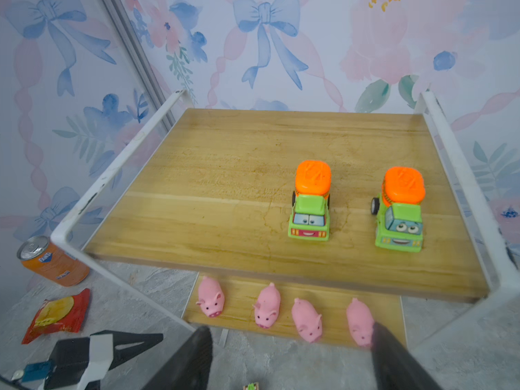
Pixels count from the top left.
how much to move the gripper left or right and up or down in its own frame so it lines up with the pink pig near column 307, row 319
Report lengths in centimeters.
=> right 2.2, down 15.2
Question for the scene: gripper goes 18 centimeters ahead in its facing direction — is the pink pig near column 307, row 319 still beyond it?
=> No.
